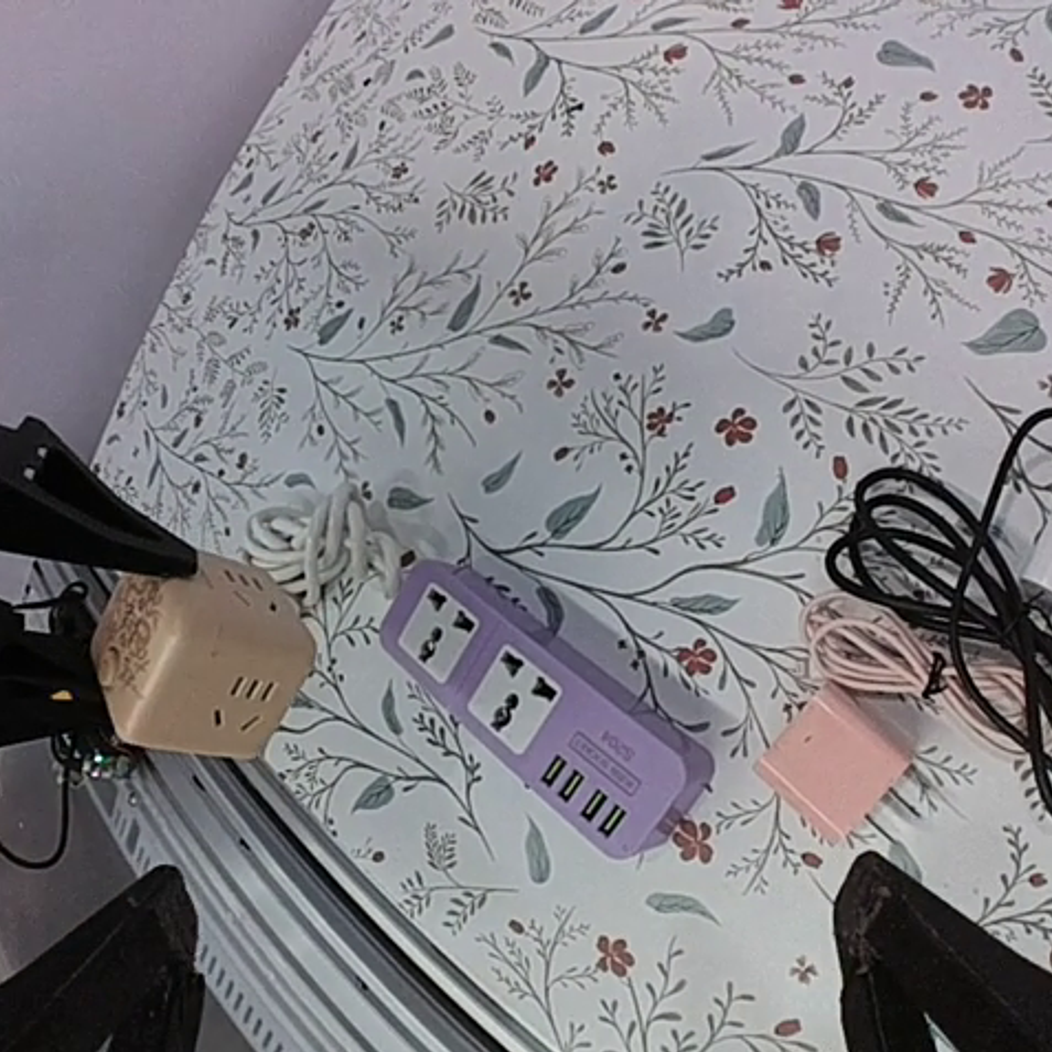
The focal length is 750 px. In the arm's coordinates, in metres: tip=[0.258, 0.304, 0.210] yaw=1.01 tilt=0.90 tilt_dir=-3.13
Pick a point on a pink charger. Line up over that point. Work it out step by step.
Pink charger: pixel (834, 761)
Spot straight below the gripper: (803, 794)
Offset right in the image ≈ 0.012 m
Offset up in the image ≈ 0.011 m
Image right, in the arm's axes = (cos(yaw), sin(yaw)) = (cos(1.01), sin(1.01)) = (0.532, 0.847)
Image up, in the arm's axes = (-sin(yaw), cos(yaw)) = (-0.847, 0.532)
Move = offset right × image right + offset up × image up = 0.012 × (0.532, 0.847) + 0.011 × (-0.847, 0.532) = (-0.003, 0.016) m
New position = tip + move = (0.258, 0.304) + (-0.003, 0.016) = (0.255, 0.320) m
Distance to move = √((-0.003)² + 0.016²) = 0.016 m
Lined up before moving (within 0.02 m)? 0.016 < 0.02, so yes
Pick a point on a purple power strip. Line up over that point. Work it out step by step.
Purple power strip: pixel (603, 759)
Spot straight below the gripper: (803, 794)
Offset right in the image ≈ -0.073 m
Offset up in the image ≈ 0.017 m
Image right, in the arm's axes = (cos(yaw), sin(yaw)) = (cos(1.01), sin(1.01)) = (0.532, 0.847)
Image up, in the arm's axes = (-sin(yaw), cos(yaw)) = (-0.847, 0.532)
Move = offset right × image right + offset up × image up = -0.073 × (0.532, 0.847) + 0.017 × (-0.847, 0.532) = (-0.053, -0.053) m
New position = tip + move = (0.258, 0.304) + (-0.053, -0.053) = (0.205, 0.251) m
Distance to move = √((-0.053)² + (-0.053)²) = 0.075 m
Lined up before moving (within 0.02 m)? 0.075 ≥ 0.02, so no
